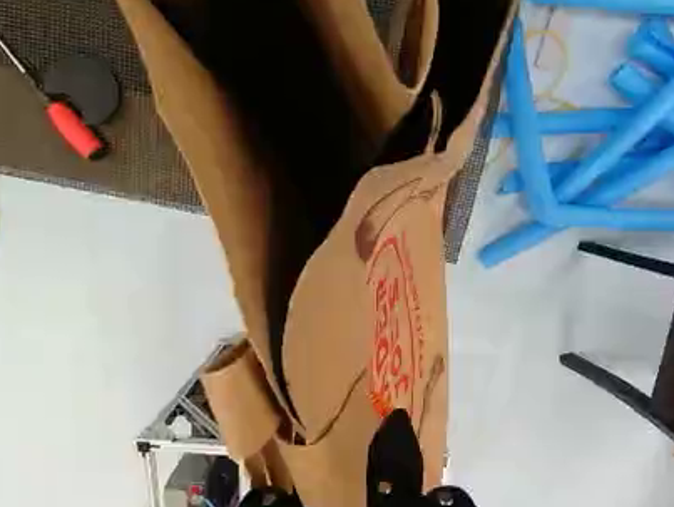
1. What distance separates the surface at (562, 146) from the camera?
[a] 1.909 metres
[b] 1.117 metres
[b]
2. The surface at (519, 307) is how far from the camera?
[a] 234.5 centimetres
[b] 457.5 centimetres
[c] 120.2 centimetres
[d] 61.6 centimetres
[c]
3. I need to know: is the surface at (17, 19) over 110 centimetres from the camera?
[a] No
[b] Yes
[a]
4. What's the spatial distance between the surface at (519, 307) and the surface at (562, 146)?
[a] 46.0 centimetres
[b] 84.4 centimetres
[a]
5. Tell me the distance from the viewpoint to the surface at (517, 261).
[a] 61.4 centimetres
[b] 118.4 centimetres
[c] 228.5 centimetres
[b]
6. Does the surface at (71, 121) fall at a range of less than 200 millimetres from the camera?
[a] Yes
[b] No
[b]
